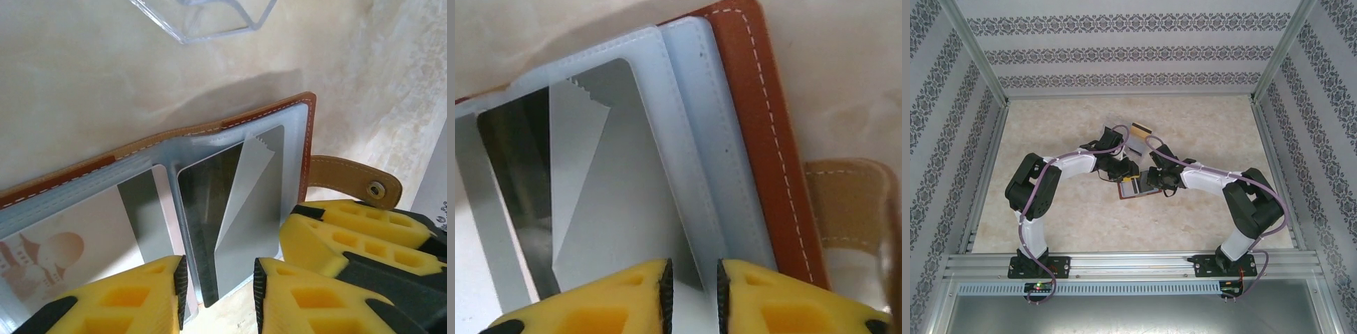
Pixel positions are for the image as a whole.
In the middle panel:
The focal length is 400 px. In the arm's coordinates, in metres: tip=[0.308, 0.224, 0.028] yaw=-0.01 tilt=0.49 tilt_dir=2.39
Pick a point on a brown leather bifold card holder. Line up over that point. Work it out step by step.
Brown leather bifold card holder: at (759, 125)
Where the gripper would land: (704, 267)
Gap right in the image ≈ 0.012 m
Gap up in the image ≈ 0.036 m
Image right, in the arm's axes = (cos(yaw), sin(yaw)) = (cos(-0.01), sin(-0.01)) = (1.000, -0.010)
Image up, in the arm's axes = (-sin(yaw), cos(yaw)) = (0.010, 1.000)
Move = gap right · image right + gap up · image up = 0.012 · (1.000, -0.010) + 0.036 · (0.010, 1.000) = (0.012, 0.036) m
Target = tip + move = (0.308, 0.224) + (0.012, 0.036) = (0.320, 0.260) m
Distance to move = √(0.012² + 0.036²) = 0.038 m
Lined up already (within 0.02 m)? 0.038 ≥ 0.02, so no
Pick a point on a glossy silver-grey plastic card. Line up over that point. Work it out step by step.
Glossy silver-grey plastic card: at (624, 216)
Where the gripper would land: (704, 267)
Gap right in the image ≈ -0.023 m
Gap up in the image ≈ 0.011 m
Image right, in the arm's axes = (cos(yaw), sin(yaw)) = (cos(-0.01), sin(-0.01)) = (1.000, -0.010)
Image up, in the arm's axes = (-sin(yaw), cos(yaw)) = (0.010, 1.000)
Move = gap right · image right + gap up · image up = -0.023 · (1.000, -0.010) + 0.011 · (0.010, 1.000) = (-0.023, 0.011) m
Target = tip + move = (0.308, 0.224) + (-0.023, 0.011) = (0.285, 0.235) m
Distance to move = √((-0.023)² + 0.011²) = 0.025 m
Lined up already (within 0.02 m)? 0.025 ≥ 0.02, so no
